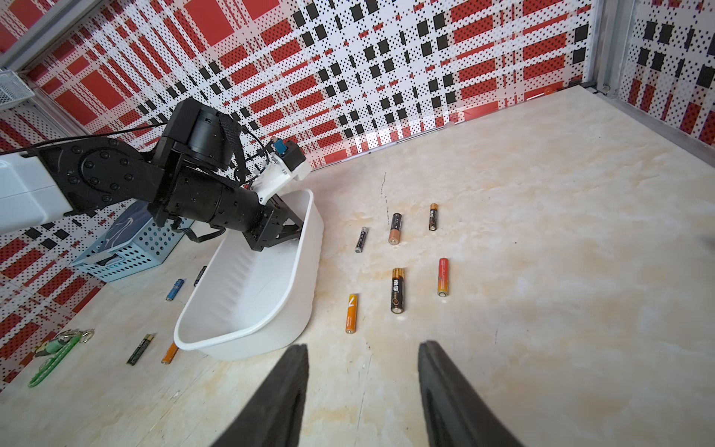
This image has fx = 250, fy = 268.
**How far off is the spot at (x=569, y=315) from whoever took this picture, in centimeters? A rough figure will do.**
Roughly 21 centimeters from the viewpoint.

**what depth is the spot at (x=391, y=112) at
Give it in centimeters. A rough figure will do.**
60 centimeters, roughly.

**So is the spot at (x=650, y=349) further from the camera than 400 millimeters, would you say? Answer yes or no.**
No.

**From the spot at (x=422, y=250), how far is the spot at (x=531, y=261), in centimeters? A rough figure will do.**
They're about 12 centimeters apart.

